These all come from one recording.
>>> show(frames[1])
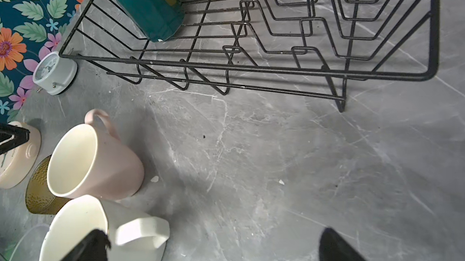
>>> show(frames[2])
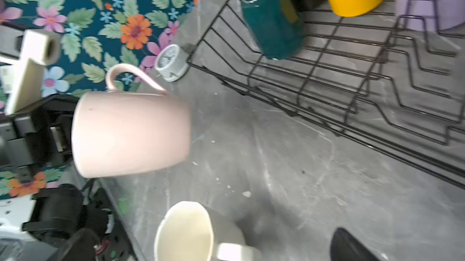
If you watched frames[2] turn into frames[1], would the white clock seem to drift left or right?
left

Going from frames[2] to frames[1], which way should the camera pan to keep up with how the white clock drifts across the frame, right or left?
left

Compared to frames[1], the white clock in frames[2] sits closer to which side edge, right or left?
right

